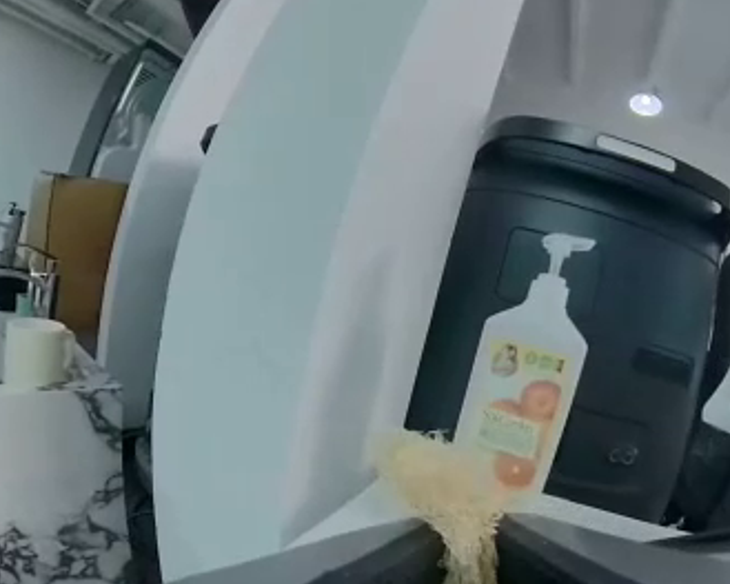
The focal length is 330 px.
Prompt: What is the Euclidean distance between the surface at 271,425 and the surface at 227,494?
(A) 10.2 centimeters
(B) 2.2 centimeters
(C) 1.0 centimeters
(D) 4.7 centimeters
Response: (A)

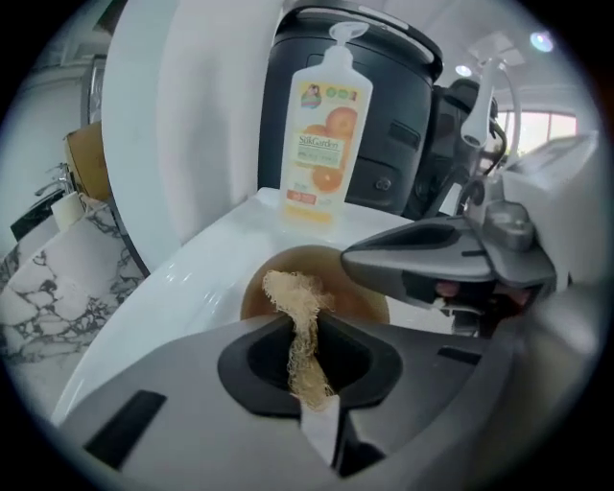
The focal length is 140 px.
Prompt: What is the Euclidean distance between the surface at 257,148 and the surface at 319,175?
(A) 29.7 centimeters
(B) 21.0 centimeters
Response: (B)

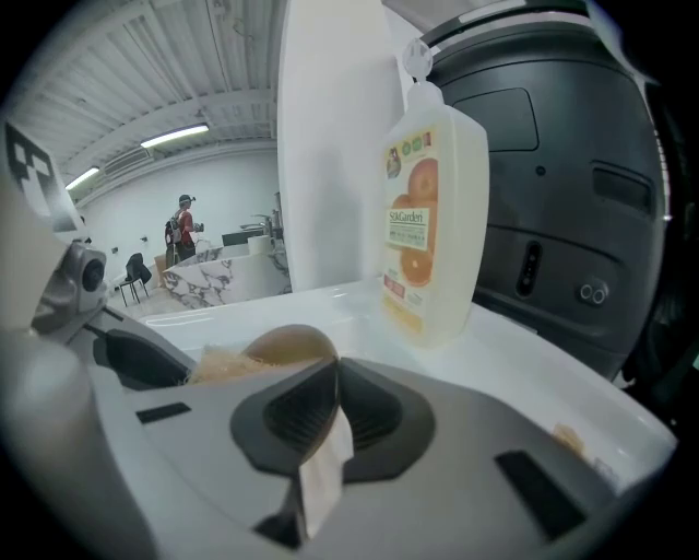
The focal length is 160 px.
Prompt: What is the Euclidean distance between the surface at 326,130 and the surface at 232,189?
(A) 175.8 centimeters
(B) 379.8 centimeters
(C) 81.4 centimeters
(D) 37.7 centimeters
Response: (B)

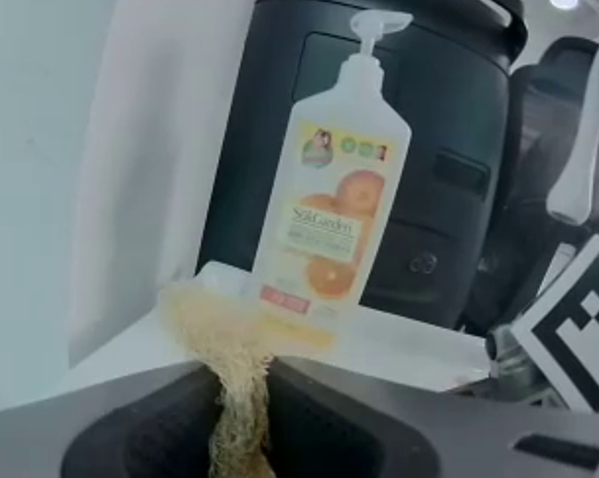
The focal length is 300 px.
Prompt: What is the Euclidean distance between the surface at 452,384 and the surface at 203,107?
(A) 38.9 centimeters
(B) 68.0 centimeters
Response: (A)

